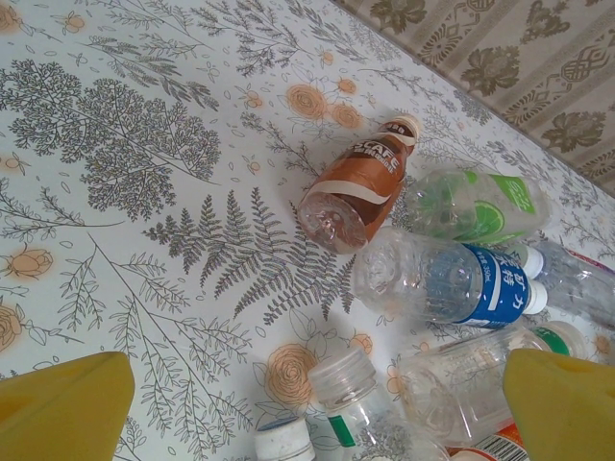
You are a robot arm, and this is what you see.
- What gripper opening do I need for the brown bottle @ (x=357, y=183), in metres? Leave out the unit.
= 0.053
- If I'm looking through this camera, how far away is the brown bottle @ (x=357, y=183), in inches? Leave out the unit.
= 9.9
